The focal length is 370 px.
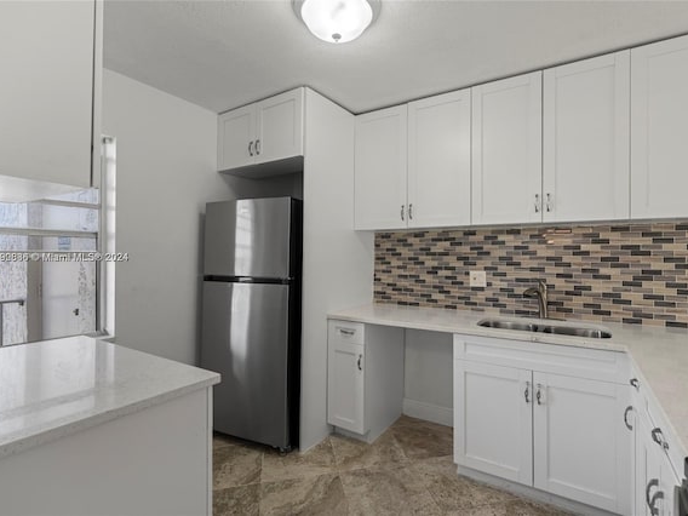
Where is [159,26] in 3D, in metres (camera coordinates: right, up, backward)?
(-0.89, 1.12, -1.84)

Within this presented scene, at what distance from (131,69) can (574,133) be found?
2.63 metres

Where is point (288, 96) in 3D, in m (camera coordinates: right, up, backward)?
(-0.36, 1.07, -2.47)

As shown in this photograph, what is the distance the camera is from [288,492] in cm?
202

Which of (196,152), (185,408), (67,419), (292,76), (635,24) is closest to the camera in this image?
(67,419)

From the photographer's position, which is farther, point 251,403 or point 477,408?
point 251,403

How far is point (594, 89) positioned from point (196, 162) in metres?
2.60

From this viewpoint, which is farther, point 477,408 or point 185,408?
point 477,408

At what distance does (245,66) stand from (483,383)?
88.7 inches

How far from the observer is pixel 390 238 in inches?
119

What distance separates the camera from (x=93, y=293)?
2390 millimetres

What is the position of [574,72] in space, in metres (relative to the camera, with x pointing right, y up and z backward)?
(1.29, 1.04, -2.00)

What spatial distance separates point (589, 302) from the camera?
87.4 inches

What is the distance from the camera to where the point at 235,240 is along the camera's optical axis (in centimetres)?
256

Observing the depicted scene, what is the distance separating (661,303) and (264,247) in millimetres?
2371

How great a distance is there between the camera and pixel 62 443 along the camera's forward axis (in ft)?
2.99

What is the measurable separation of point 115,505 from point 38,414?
1.05 ft

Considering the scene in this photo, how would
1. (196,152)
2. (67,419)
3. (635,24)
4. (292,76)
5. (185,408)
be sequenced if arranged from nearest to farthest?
1. (67,419)
2. (185,408)
3. (635,24)
4. (292,76)
5. (196,152)

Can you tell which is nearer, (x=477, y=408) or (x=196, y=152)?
(x=477, y=408)

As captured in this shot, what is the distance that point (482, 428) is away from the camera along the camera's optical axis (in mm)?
1986

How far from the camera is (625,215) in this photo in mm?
1871

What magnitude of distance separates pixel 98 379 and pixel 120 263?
1416 millimetres

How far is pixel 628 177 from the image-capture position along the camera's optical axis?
73.4 inches
